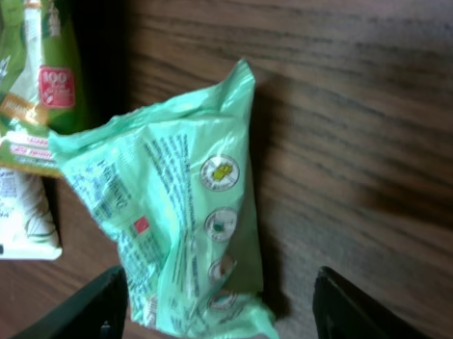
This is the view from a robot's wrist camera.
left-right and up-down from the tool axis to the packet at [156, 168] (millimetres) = left by 22, then up by 26
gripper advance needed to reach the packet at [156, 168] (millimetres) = 28
